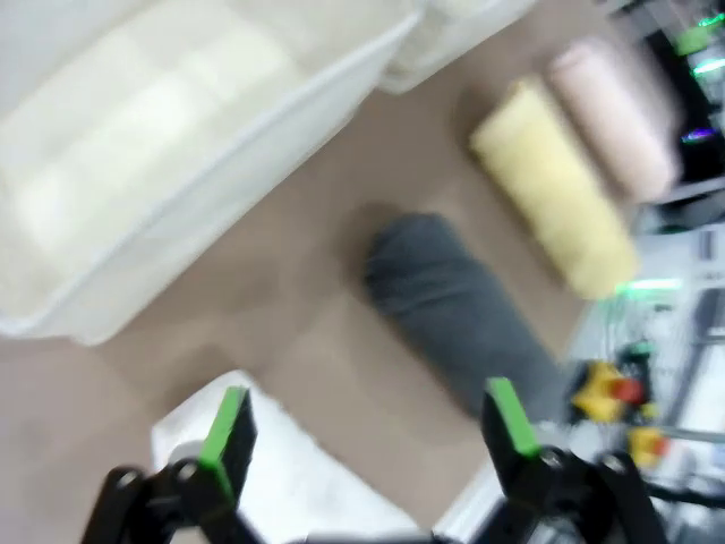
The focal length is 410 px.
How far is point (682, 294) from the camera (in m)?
0.603
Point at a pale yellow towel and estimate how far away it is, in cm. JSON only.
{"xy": [525, 144], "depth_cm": 32.6}
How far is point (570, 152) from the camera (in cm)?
33.6
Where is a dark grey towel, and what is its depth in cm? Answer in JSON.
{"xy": [446, 303], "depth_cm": 27.4}
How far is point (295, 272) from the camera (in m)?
0.307
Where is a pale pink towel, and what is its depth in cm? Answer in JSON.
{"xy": [636, 153], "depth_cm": 42.3}
